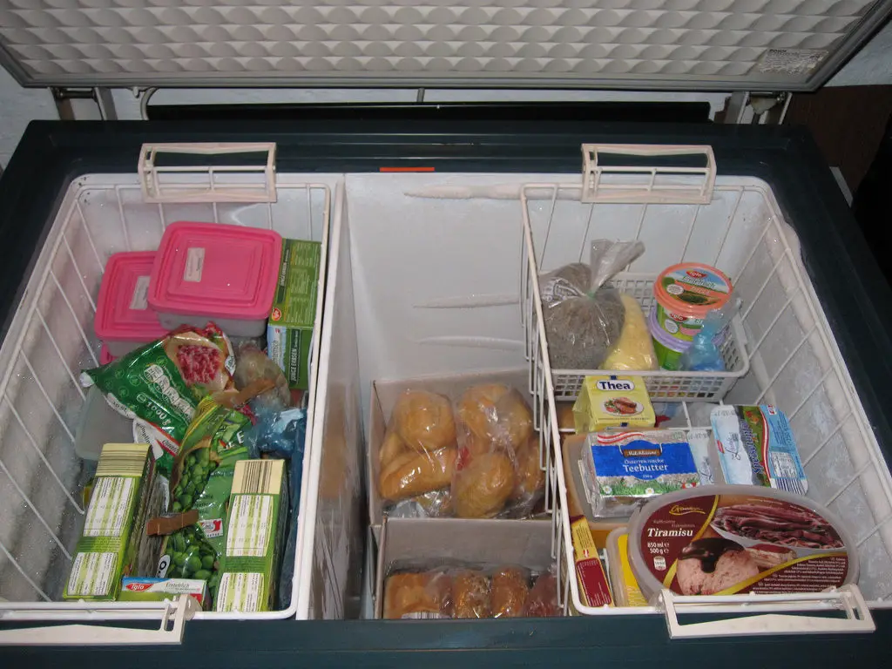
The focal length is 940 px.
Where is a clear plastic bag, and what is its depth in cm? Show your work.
Pixel: (470, 594)
Endpoints: (384, 594), (556, 592)
Apparent size = √((556 − 384)² + (594 − 592)²) = 172 px
Physical size ≈ 21.4 cm
Distance from the camera = focal length × physical size ÷ apparent size = 940 × 21.4 ÷ 172 = 117.0 cm
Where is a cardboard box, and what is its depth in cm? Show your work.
Pixel: (460, 545)
Endpoints: (378, 552), (550, 537)
Apparent size = √((550 − 378)² + (552 − 537)²) = 173 px
Physical size ≈ 22.2 cm
Distance from the camera = focal length × physical size ÷ apparent size = 940 × 22.2 ÷ 173 = 120.6 cm
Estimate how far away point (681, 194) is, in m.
1.098
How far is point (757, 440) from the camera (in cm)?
97.3
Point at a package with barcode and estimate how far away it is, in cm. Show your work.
Pixel: (116, 523)
Endpoints: (95, 598), (139, 443)
Apparent size = √((139 − 95)² + (598 − 443)²) = 161 px
Physical size ≈ 15.7 cm
Distance from the camera = focal length × physical size ÷ apparent size = 940 × 15.7 ÷ 161 = 91.7 cm
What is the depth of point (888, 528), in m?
0.881
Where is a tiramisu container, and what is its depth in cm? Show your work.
Pixel: (739, 543)
Endpoints: (630, 541), (854, 546)
Apparent size = √((854 − 630)² + (546 − 541)²) = 224 px
Physical size ≈ 20.8 cm
Distance from the camera = focal length × physical size ÷ apparent size = 940 × 20.8 ÷ 224 = 87.3 cm
